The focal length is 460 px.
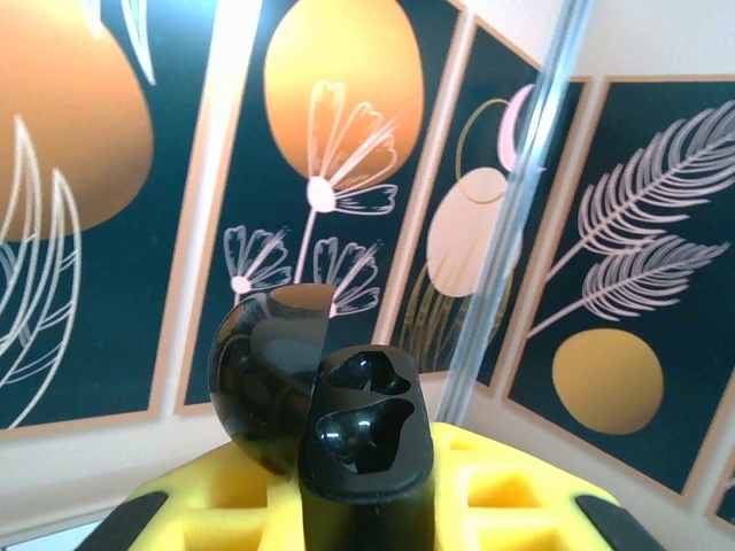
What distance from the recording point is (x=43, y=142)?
1.329ft

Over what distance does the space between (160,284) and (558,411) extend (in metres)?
0.702

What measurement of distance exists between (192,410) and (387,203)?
0.401 meters

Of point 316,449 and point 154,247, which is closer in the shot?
point 316,449

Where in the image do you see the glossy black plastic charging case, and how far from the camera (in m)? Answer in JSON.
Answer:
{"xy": [365, 425], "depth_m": 0.078}

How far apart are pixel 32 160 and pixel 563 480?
490 millimetres

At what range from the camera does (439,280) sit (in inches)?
33.08

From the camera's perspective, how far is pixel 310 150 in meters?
0.583

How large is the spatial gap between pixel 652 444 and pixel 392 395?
0.810m

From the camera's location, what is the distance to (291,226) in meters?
0.600

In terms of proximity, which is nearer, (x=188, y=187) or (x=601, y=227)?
(x=188, y=187)

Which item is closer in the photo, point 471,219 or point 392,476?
point 392,476

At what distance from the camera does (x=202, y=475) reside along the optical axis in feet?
0.221

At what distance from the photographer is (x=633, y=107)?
2.480ft

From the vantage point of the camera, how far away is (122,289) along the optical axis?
0.487 meters

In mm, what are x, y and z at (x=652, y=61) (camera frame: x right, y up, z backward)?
(473, 356, -739)

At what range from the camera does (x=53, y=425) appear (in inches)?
18.99

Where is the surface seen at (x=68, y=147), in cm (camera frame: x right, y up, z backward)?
(-27.6, 12.1, -41.8)
